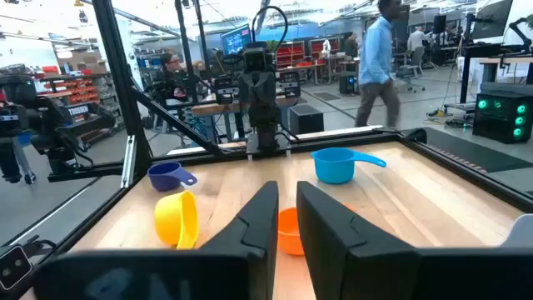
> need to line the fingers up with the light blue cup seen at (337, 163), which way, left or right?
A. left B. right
B. right
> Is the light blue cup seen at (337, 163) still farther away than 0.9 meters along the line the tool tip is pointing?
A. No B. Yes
A. No
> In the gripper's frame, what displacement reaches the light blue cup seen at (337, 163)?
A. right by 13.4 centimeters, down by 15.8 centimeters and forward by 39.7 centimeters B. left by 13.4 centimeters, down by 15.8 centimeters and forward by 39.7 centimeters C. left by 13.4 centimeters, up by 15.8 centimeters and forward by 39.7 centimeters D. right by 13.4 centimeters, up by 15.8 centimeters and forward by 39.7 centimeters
A. right by 13.4 centimeters, down by 15.8 centimeters and forward by 39.7 centimeters
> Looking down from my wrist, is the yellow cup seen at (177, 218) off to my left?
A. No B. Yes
B. Yes
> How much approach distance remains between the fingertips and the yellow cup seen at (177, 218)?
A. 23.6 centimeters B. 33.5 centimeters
A. 23.6 centimeters
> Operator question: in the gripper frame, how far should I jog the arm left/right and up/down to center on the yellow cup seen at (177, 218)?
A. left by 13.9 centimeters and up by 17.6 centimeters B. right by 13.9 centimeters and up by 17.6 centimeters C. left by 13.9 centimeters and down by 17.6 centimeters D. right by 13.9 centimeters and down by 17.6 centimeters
C. left by 13.9 centimeters and down by 17.6 centimeters
